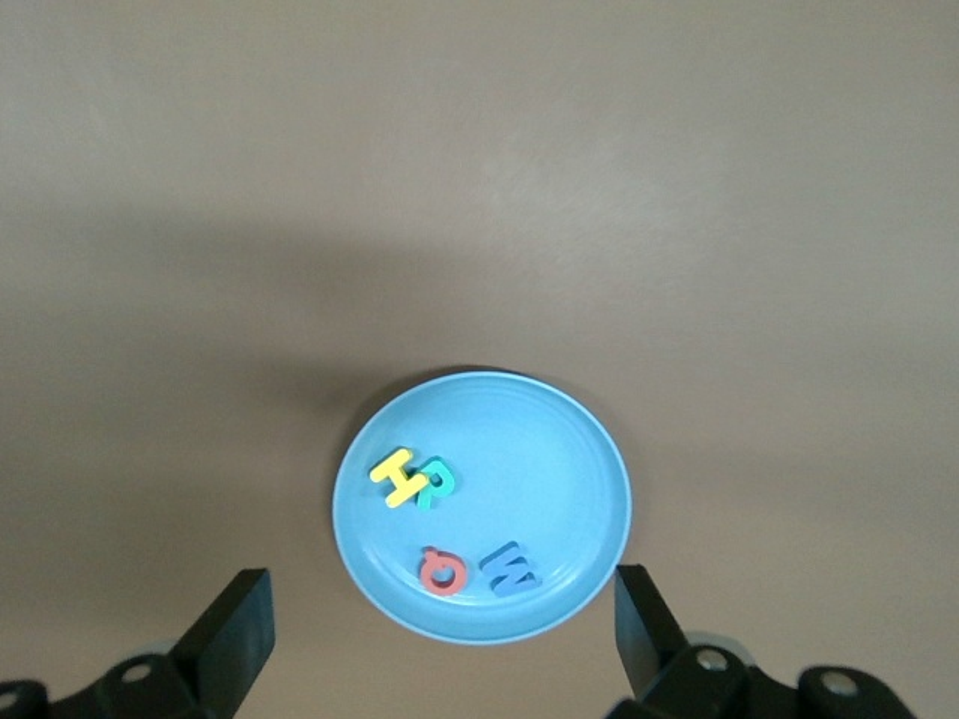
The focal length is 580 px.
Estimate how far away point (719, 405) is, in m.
0.394
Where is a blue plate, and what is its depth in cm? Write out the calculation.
Location: (534, 516)
Edge pixels: (333, 507), (630, 507)
Span in the image = 630 - 333 = 297 px
Real span ~ 19.6 cm
Distance from the camera = focal length * real span / span in the image = 580 * 19.6 / 297 = 38.3 cm
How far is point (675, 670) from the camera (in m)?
0.102
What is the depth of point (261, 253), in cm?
36.4
